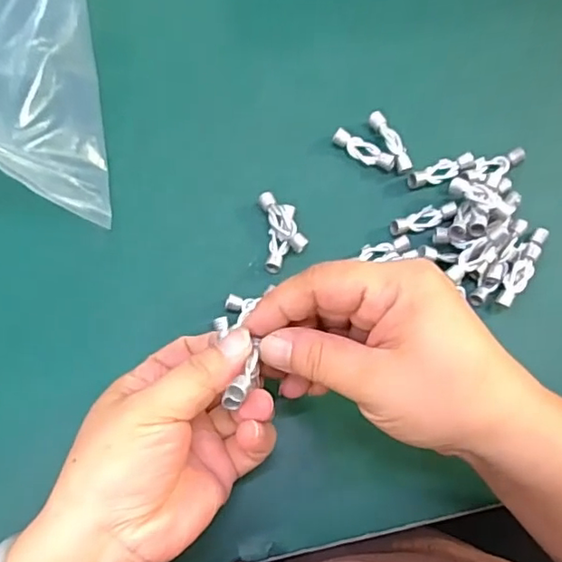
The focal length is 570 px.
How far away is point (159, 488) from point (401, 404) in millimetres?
101

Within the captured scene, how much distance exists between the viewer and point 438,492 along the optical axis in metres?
0.284

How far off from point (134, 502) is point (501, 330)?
223mm

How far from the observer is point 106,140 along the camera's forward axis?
13.57 inches

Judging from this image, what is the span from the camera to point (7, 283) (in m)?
0.316

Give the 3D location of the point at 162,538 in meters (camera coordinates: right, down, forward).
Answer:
(-0.048, 0.104, 0.209)

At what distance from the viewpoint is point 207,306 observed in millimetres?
318

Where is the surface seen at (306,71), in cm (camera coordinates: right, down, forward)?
(1.4, -11.3, 36.2)

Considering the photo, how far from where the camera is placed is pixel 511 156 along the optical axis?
34.8 centimetres

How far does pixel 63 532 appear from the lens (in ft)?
0.664

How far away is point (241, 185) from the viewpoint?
0.340 meters

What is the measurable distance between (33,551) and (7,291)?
15.8cm

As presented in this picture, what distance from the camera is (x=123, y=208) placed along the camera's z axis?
0.331m

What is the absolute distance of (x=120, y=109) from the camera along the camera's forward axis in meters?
0.351

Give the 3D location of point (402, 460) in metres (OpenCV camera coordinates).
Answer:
(0.065, 0.097, 0.290)
